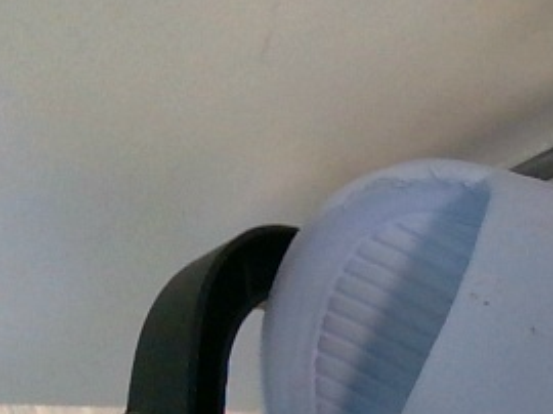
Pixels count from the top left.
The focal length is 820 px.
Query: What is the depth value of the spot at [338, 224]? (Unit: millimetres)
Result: Roughly 160 mm.
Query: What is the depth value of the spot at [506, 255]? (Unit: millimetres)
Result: Roughly 128 mm.
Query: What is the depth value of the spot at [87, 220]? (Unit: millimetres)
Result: Roughly 236 mm.
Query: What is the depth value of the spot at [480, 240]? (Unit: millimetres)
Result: Roughly 135 mm.
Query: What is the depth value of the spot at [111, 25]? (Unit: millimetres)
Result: Roughly 174 mm.
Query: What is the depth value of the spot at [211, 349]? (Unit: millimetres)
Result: Roughly 142 mm.
